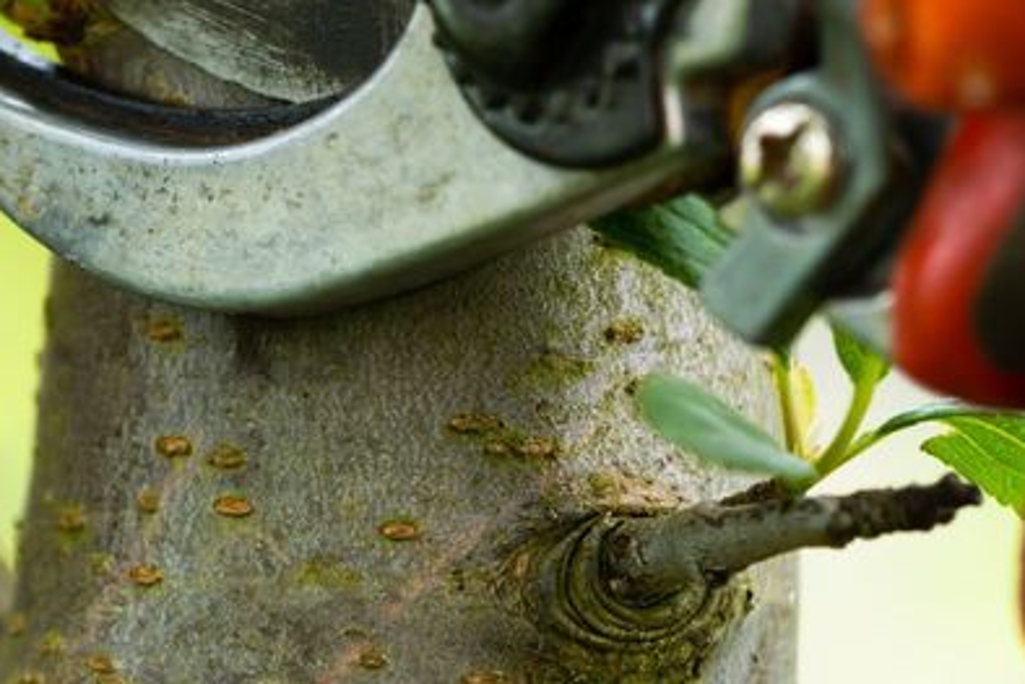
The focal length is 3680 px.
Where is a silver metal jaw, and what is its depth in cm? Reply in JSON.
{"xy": [412, 110], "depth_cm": 32.2}
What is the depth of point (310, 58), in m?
0.348
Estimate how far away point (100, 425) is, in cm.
36.9
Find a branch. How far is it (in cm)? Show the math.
Pixel: (763, 534)
Endpoints: (602, 565), (979, 492)
Apparent size = √((979 − 602)² + (565 − 492)²) = 384 px
Physical size ≈ 3.4 cm
Distance from the camera = focal length × physical size / apparent size = 3680 × 3.4 / 384 = 32.6 cm
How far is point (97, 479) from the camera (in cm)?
36.8
